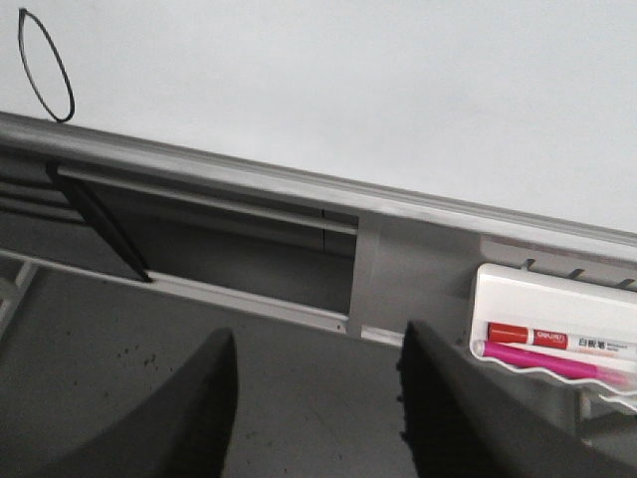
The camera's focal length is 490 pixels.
measured depth of the surface at column 504, row 221: 31 cm
the surface at column 553, row 233 camera distance: 30 cm
est. distance the surface at column 256, row 393 to the surface at column 554, row 134: 92 cm
camera depth of the surface at column 554, row 134: 27 cm
the surface at column 189, row 158 camera range: 33 cm
the surface at column 256, row 393 observed depth: 105 cm
camera range to the surface at column 462, row 81: 27 cm
